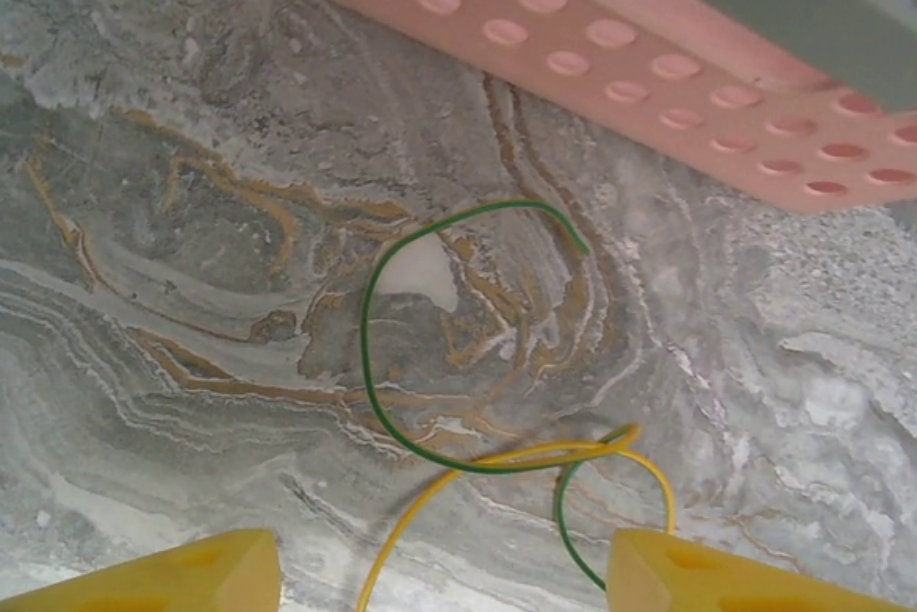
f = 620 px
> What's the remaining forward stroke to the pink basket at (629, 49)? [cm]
5 cm
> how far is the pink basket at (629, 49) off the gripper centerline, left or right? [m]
0.03 m right
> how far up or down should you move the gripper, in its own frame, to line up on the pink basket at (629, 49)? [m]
0.07 m up
